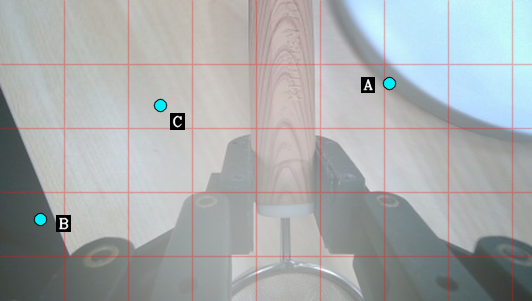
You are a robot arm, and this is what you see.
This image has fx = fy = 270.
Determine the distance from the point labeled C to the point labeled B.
9.1 centimetres.
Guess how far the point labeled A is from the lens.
13.3 centimetres.
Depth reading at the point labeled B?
14.8 centimetres.
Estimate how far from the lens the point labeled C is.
14.3 centimetres.
